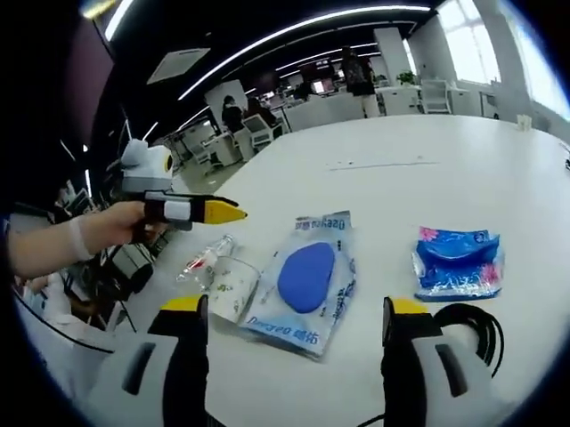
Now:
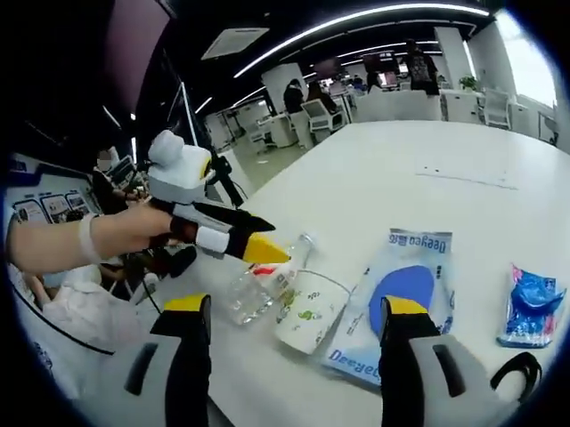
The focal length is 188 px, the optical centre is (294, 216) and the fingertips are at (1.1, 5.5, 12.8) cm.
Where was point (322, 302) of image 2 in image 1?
[233, 277]
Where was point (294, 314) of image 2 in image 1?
[214, 289]
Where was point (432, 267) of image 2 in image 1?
[332, 242]
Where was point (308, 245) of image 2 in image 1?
[231, 243]
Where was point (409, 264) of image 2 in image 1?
[310, 243]
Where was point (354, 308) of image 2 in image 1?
[266, 283]
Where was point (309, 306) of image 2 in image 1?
[223, 281]
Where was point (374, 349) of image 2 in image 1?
[285, 314]
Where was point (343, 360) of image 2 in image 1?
[258, 323]
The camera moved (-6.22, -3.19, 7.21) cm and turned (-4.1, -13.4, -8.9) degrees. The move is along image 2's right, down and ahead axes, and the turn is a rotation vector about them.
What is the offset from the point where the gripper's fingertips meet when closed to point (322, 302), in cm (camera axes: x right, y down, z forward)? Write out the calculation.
In image 1: (233, 277)
Lens distortion: too large to triangulate
Estimated depth: about 16.9 cm
Right of the camera: about 2.8 cm
Down from the camera: about 8.4 cm
Offset = (right, down, depth) - fingertips = (2.8, 8.4, 16.9) - (1.1, 5.5, 12.8) = (1.7, 2.9, 4.1) cm
Between the fingers? no
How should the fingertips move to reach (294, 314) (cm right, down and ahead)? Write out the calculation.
In image 1: (214, 289)
Lens distortion: large, but it mostly cancels out here
Corrected for the turn = (214, 289) rotated by (4.1, 13.4, 8.9) degrees = (255, 261)
Disparity in y = 261 - 314 = -53 px
Pixels from centre = 261 - 216 = 45 px
Depth = (focal length * move down - pixels from centre * move ahead) / disparity = (188 * (-3.19) - 45 * 7.21) / (-53) = (-599.72 - 324.45) / (-53) = -924.17 / (-53) = 17.4 cm
Right of the camera: about 0.0 cm
Down from the camera: about 10.1 cm
Offset = (right, down, depth) - fingertips = (0.0, 10.1, 17.4) - (1.1, 5.5, 12.8) = (-1.1, 4.6, 4.6) cm
Between the fingers? no
